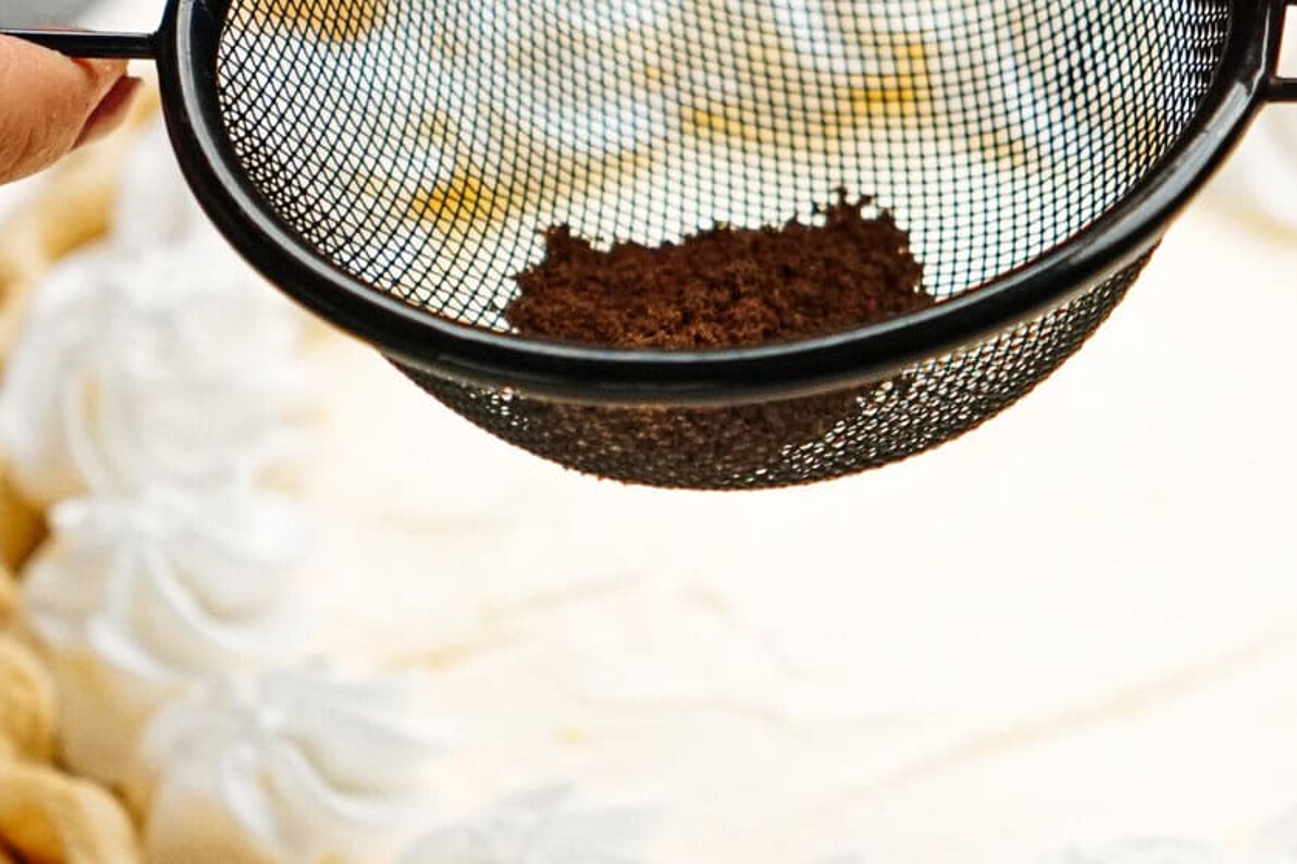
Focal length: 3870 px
[request] Less than 32 cm between the lens and pixel (x=231, y=770)?
1. Yes 2. No
[reply] 2. No
[request] Please report the distance between the lens and the fine mesh screen.
1. 44.7 cm 2. 26.6 cm
[reply] 1. 44.7 cm
[request] Distance from pixel (x=78, y=677) to the fine mesh screen at (x=727, y=54)?
1. 1.0 cm 2. 4.7 cm 3. 2.1 cm 4. 10.3 cm
[reply] 4. 10.3 cm
[request] Quick one: depth of pixel (x=78, y=677)?
1. 24.3 cm 2. 14.0 cm 3. 42.0 cm 4. 72.6 cm
[reply] 3. 42.0 cm
[request] Could you estimate how far pixel (x=313, y=93) is from the camera?
1. 11.6 cm 2. 21.6 cm 3. 6.2 cm 4. 40.3 cm
[reply] 4. 40.3 cm
[request] Give me the range from the camera to pixel (x=313, y=93).
1. 20.4 cm 2. 79.6 cm 3. 40.3 cm 4. 10.3 cm
[reply] 3. 40.3 cm
[request] Calculate the distance from pixel (x=313, y=93) to pixel (x=231, y=770).
1. 7.1 cm 2. 2.0 cm 3. 13.6 cm 4. 3.7 cm
[reply] 1. 7.1 cm
